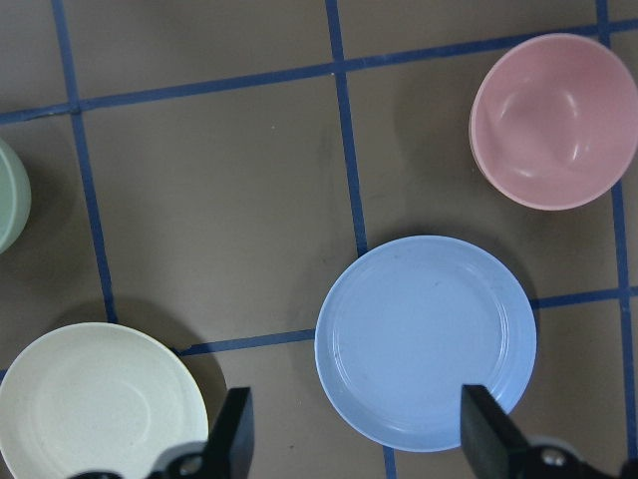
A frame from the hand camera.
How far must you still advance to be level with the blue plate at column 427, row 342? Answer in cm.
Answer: 29.4 cm
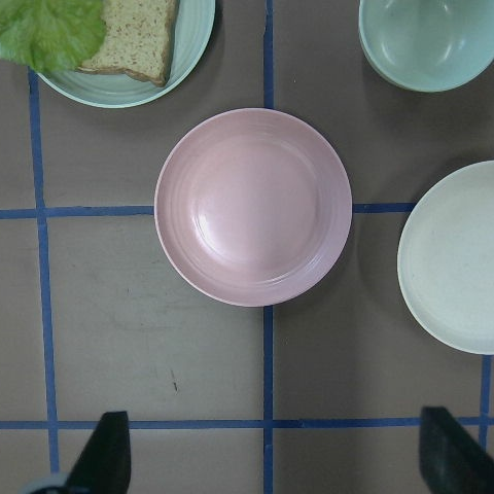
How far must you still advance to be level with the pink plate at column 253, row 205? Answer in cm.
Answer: 35.7 cm
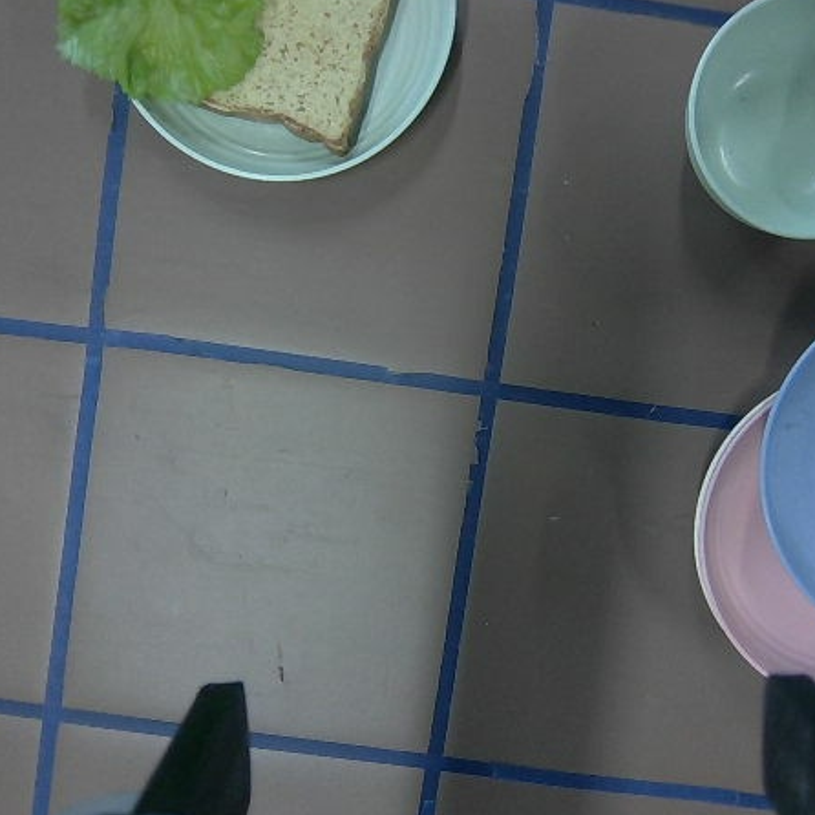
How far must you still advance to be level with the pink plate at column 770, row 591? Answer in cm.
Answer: 35.7 cm
